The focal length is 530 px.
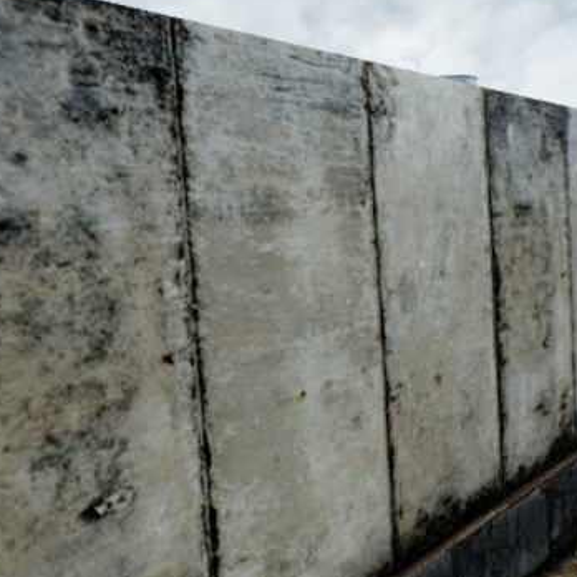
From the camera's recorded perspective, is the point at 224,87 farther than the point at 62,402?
Yes

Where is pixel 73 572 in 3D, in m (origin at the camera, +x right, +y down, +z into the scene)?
(-0.80, 1.05, 1.98)

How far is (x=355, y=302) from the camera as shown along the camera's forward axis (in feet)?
9.60

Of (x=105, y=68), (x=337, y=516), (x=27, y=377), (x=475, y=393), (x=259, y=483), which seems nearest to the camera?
(x=27, y=377)

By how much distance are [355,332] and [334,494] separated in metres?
0.86

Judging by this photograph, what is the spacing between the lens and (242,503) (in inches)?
97.3

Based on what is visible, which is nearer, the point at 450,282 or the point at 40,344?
the point at 40,344

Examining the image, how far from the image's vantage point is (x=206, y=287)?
2304 mm

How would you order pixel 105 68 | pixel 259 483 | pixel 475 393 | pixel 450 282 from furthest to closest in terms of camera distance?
pixel 475 393 → pixel 450 282 → pixel 259 483 → pixel 105 68

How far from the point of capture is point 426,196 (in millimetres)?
3317

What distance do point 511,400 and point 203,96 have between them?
10.4ft

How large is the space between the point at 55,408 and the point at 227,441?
80cm

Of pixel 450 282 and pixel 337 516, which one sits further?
pixel 450 282

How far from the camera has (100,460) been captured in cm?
203

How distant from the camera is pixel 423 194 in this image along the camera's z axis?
10.8ft

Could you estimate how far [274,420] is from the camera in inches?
102

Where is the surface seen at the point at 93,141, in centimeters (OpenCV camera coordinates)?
(-74, -56, 196)

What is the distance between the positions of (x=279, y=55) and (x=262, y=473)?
2.00 meters

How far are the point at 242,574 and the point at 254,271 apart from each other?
4.59ft

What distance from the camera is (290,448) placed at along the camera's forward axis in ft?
8.70

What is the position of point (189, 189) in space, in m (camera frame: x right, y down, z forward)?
(-0.42, -0.42, 2.24)

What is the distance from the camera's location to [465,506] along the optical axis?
12.1ft

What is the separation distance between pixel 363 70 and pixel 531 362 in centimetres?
266
